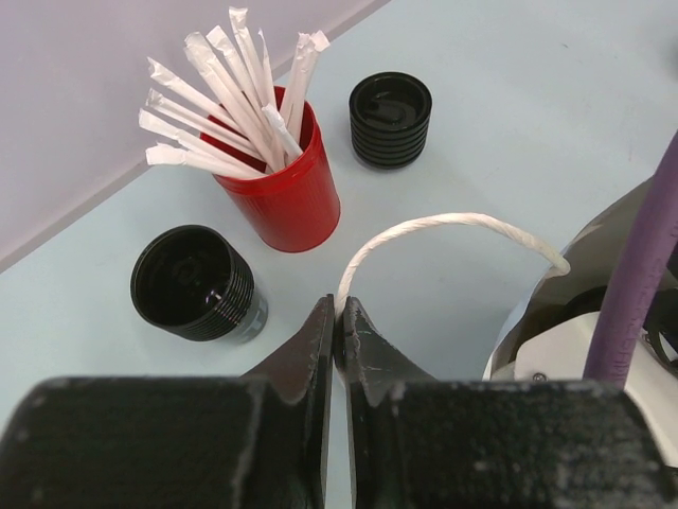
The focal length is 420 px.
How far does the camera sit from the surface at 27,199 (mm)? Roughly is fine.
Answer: 506 millimeters
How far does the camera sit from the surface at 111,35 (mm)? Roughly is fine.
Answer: 438 millimeters
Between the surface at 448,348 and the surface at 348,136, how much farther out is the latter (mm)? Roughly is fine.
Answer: 111 millimeters
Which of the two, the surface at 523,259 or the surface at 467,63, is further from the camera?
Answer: the surface at 467,63
